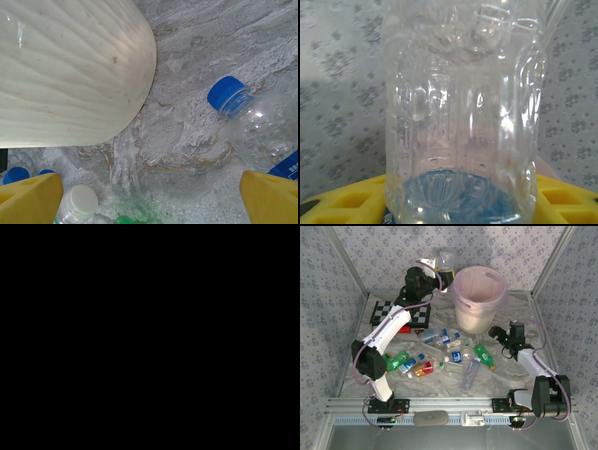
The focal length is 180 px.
Question: Is the blue-capped bottle at (x=251, y=121) less than 50 millimetres from where the fingers end? Answer yes or no.
Answer: no

